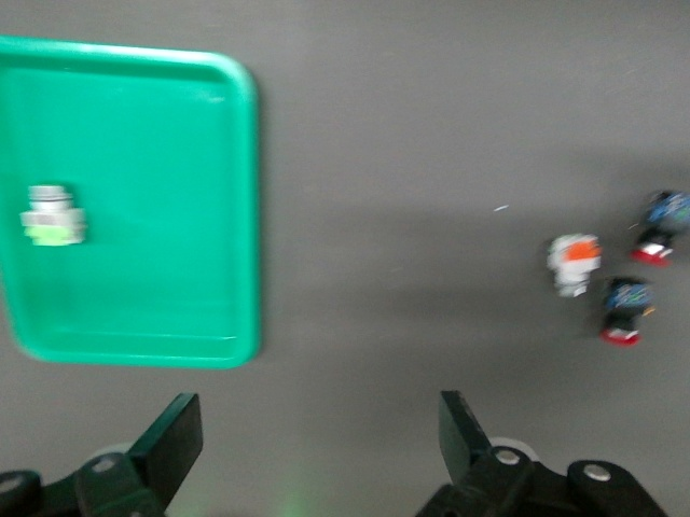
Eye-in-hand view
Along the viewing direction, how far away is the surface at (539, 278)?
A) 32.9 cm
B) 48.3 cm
B
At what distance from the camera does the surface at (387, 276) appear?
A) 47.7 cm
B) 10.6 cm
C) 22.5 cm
A
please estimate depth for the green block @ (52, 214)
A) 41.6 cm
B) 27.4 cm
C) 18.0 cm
A
